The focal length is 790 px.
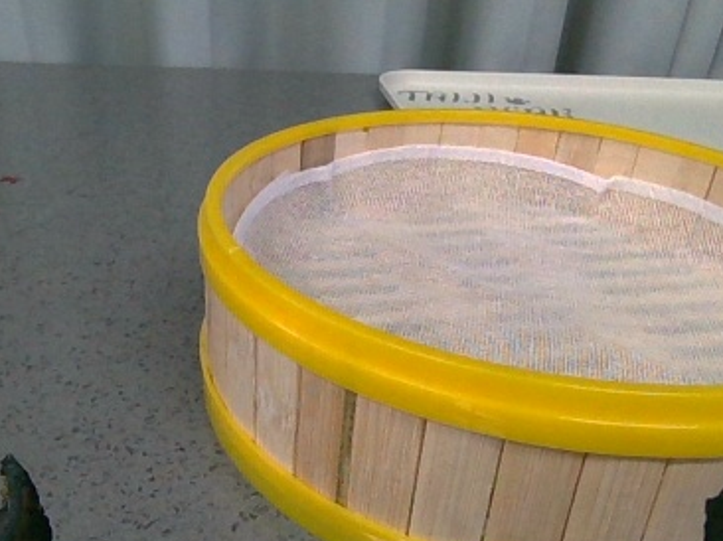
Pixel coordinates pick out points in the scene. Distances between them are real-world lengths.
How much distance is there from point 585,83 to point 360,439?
23.32 inches

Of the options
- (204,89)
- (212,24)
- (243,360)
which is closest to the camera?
(243,360)

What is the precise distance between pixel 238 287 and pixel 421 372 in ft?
0.189

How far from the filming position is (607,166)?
1.173 ft

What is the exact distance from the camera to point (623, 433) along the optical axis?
0.167 m

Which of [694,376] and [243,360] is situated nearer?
[243,360]

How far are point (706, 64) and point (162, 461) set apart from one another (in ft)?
2.265

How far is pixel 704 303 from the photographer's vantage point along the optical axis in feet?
0.971

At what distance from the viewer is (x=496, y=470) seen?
0.580 ft

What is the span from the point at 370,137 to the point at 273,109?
0.939ft

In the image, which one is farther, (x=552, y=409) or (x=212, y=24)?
(x=212, y=24)

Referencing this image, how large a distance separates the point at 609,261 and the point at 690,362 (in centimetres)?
7.6

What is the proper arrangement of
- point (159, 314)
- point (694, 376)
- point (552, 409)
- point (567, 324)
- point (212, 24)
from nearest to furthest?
1. point (552, 409)
2. point (694, 376)
3. point (567, 324)
4. point (159, 314)
5. point (212, 24)

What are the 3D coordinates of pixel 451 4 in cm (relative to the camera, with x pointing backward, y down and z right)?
(-75.0, -23.8, 7.9)

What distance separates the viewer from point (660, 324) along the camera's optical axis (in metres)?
0.278

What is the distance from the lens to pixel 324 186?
1.095 ft

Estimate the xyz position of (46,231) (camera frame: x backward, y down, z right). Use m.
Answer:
(-0.376, -0.019, -0.153)

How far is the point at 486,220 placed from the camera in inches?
13.77

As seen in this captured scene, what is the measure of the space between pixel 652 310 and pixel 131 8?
580 millimetres

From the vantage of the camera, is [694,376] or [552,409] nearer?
[552,409]

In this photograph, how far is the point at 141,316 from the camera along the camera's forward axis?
310 mm

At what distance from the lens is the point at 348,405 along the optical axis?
186mm

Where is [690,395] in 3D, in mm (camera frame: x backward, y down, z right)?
(-168, 27, 69)
